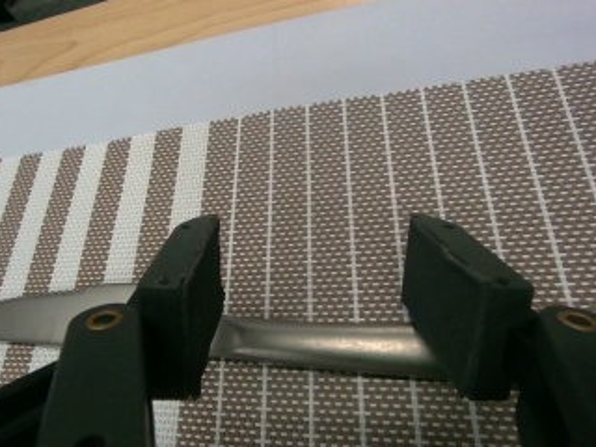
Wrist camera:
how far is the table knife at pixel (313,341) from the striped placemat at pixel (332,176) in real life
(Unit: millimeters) 53 millimetres
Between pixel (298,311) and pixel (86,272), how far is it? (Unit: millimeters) 79 millimetres
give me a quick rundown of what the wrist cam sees A metal table knife is lying on a brown and white striped woven mat, with the dark gripper fingers on either side of the view. Behind the mat there's a plain pale surface, then a strip of light wood at the top left.
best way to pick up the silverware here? Grip it across the handle, keeping clear of the blade.
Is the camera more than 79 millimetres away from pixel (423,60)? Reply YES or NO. YES
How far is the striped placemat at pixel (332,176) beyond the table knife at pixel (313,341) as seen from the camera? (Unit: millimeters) 26 millimetres
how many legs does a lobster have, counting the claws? A lobster has ten legs, counting the claws.
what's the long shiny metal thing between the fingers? It's a table knife.
